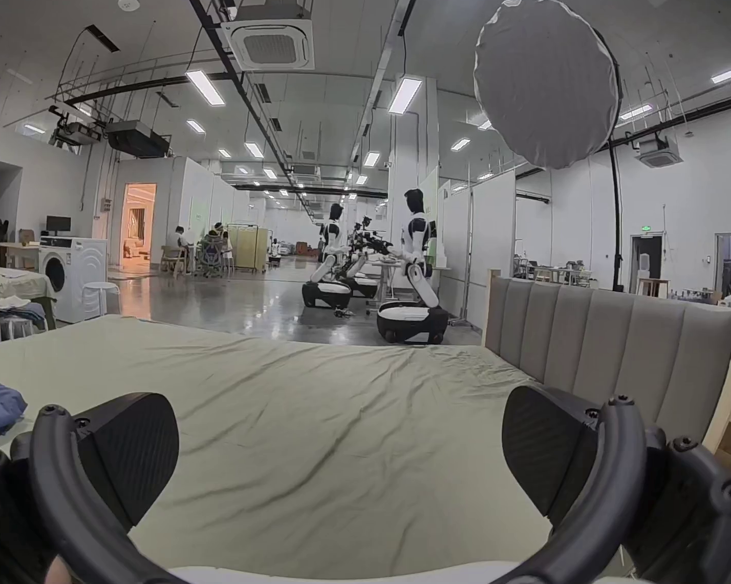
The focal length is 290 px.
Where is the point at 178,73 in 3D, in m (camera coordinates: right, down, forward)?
(-4.418, -5.159, 4.600)

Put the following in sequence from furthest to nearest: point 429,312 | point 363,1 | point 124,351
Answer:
point 363,1 → point 429,312 → point 124,351

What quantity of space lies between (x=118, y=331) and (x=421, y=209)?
2.791 meters

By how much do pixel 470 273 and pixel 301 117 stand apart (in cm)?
696.4

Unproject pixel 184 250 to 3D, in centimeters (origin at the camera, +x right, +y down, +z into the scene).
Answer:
(-438.0, -90.8, 610.5)

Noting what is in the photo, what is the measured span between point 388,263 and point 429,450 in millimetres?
3786

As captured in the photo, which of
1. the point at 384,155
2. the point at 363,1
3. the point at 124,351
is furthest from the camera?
the point at 384,155

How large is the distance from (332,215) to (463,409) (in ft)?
13.079

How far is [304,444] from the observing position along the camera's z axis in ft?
1.882

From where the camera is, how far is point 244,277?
708.9 cm

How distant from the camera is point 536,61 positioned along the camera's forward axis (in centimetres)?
86.7

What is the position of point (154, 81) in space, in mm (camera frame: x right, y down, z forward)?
(-3742, -3704, 3299)

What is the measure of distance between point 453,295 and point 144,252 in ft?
25.728

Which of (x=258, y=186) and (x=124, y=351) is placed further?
(x=258, y=186)

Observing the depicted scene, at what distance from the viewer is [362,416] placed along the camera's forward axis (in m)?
0.721

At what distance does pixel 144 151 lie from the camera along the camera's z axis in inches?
217.01

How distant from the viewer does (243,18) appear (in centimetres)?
198.7

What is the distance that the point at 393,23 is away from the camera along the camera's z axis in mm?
3007

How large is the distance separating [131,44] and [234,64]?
323.5cm

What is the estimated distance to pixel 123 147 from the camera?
4951mm

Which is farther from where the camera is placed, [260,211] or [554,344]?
[260,211]

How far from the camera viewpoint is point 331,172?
337.19 inches

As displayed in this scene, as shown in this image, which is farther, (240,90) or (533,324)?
(240,90)
